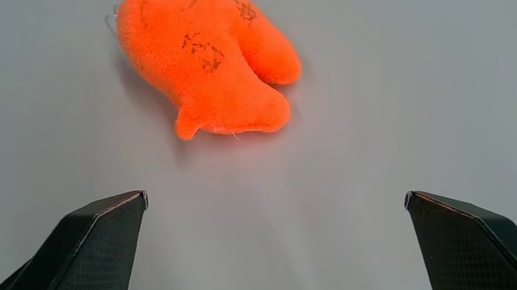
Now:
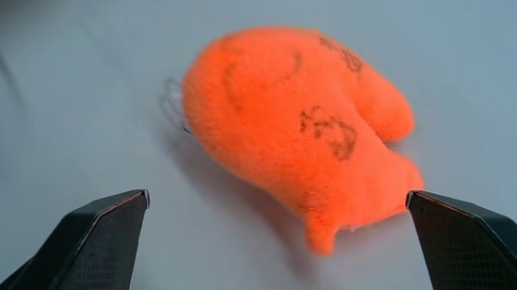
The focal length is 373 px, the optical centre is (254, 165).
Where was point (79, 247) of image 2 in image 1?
on the gripper
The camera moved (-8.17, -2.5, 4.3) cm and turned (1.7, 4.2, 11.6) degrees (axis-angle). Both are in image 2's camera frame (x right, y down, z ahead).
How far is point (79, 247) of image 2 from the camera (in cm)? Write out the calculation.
In image 1: it moves with the camera, so can't triangulate
Depth by eye ≈ 6.5 cm
